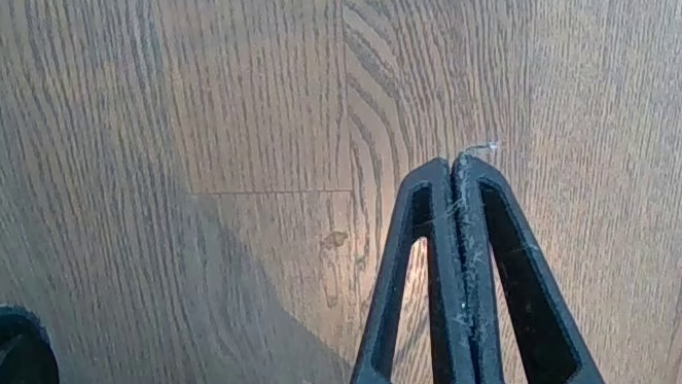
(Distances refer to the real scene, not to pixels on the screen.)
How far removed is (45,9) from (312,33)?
0.177m

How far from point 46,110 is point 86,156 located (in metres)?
0.041

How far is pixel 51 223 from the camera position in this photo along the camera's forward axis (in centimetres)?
52.2

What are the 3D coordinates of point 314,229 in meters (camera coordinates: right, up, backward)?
(-0.019, -0.028, -0.498)

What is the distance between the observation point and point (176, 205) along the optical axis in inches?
19.85

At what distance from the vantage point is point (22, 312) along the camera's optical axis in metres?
0.533

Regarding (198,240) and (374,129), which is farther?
(198,240)

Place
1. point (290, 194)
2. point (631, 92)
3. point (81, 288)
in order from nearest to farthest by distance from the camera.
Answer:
1. point (631, 92)
2. point (290, 194)
3. point (81, 288)

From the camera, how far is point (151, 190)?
0.502 m

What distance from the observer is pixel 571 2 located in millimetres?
414

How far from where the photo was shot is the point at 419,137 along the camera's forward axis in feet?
1.513

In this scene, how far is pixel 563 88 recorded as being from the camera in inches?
17.13

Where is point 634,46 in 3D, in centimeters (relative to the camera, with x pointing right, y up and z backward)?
(19.2, 9.5, -42.0)

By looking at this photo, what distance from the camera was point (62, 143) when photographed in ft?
1.625

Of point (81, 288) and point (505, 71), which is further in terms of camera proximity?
point (81, 288)

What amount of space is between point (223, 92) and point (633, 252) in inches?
12.47

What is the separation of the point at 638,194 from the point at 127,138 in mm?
367

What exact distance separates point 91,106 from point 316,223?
6.99 inches

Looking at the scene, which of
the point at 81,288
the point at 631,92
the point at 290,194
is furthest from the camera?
the point at 81,288

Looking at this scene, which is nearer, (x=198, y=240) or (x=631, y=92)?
(x=631, y=92)

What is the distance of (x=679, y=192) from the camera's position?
1.483 ft

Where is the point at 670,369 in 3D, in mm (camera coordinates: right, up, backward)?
(264, -142, -507)
